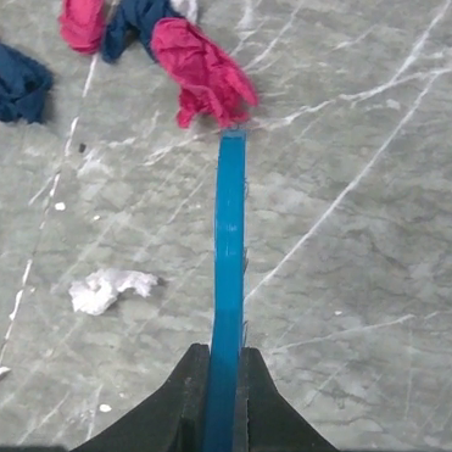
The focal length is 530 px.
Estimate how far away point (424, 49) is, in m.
0.330
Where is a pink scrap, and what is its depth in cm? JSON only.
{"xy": [217, 90], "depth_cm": 31.7}
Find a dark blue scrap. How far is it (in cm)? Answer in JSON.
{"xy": [12, 102], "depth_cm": 35.0}
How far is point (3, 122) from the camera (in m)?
0.368
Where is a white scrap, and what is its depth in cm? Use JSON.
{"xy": [95, 291], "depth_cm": 36.1}
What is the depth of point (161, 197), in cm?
35.5
